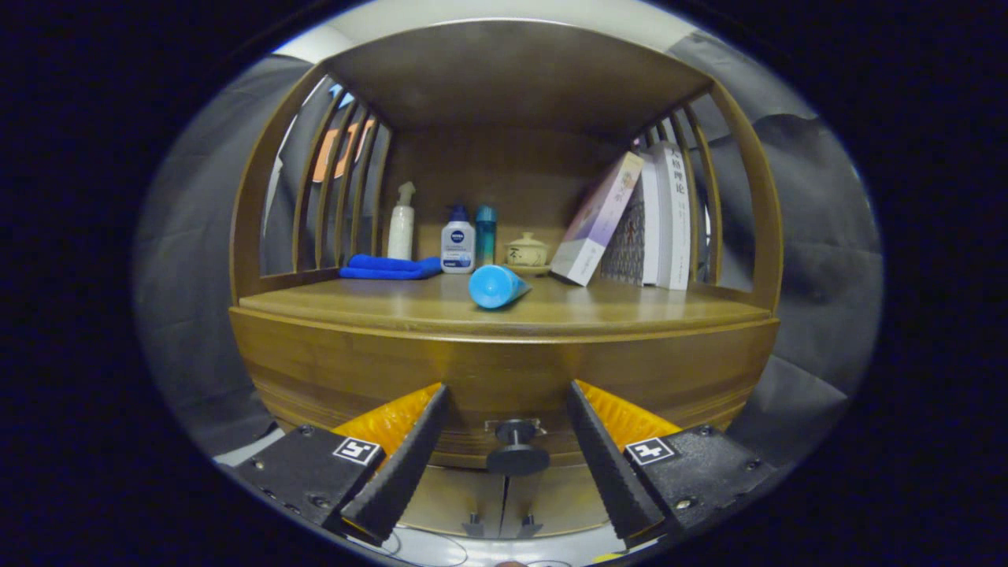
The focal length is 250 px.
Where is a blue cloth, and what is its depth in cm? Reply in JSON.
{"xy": [365, 266], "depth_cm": 32.9}
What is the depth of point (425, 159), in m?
0.436
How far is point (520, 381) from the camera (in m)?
0.138
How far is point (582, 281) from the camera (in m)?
0.312
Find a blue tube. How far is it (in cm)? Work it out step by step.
Pixel: (498, 286)
Endpoints: (472, 299), (513, 273)
Size in the image = √((513 − 472)² + (299 − 273)²) = 49 px
True size ≈ 3.4 cm
Depth = focal length × true size ÷ size in the image = 250 × 3.4 ÷ 49 = 17.3 cm
